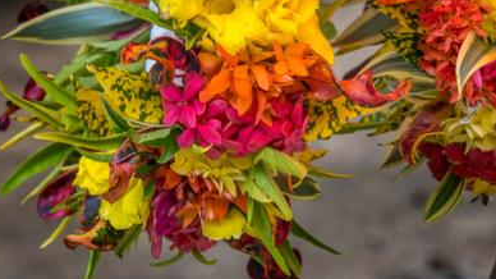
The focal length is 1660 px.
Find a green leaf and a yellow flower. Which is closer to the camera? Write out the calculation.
Green leaf: at (74, 24), depth ≈ 88.7 cm
Yellow flower: at (249, 0), depth ≈ 78.2 cm
Compare the depths: 78.2 < 88.7
Answer: yellow flower
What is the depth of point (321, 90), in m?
0.80
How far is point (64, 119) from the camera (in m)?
0.85
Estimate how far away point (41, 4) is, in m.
0.93
